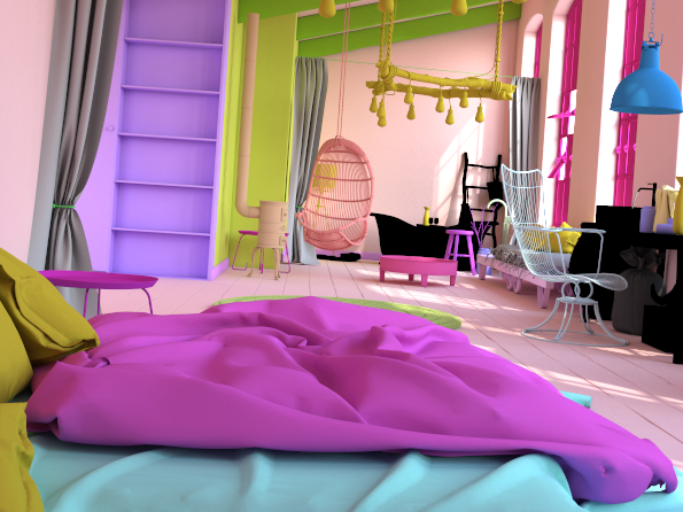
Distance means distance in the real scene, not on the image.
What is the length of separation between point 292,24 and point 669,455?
30.0 feet

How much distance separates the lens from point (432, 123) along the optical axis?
15.5 m

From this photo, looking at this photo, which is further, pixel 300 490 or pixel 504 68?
pixel 504 68

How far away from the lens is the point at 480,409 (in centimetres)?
274

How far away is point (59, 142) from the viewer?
5.44 m

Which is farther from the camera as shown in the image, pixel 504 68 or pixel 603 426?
pixel 504 68

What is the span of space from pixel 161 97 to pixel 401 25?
603 centimetres

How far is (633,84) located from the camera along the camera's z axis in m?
7.24

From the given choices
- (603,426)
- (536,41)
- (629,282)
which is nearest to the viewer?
(603,426)

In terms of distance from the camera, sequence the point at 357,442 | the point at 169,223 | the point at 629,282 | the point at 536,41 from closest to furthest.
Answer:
the point at 357,442 < the point at 629,282 < the point at 169,223 < the point at 536,41

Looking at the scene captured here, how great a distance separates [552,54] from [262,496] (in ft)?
38.7

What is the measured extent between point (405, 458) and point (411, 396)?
0.68 feet

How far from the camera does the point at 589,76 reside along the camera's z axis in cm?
1130

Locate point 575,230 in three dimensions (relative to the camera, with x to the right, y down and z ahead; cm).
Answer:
(181, -20, 784)

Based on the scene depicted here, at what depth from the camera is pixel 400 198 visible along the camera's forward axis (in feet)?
51.2

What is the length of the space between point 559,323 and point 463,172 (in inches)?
293

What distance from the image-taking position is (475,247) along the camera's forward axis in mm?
14436

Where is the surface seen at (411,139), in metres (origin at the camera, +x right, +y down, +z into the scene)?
(1.07, -1.79, 15.55)

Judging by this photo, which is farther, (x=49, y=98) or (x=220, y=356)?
(x=49, y=98)

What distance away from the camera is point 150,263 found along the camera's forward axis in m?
10.3

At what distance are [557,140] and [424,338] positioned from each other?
1016 centimetres

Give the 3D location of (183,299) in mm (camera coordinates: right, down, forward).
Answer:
(-1287, 347, 8308)

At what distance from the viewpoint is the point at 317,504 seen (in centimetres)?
234
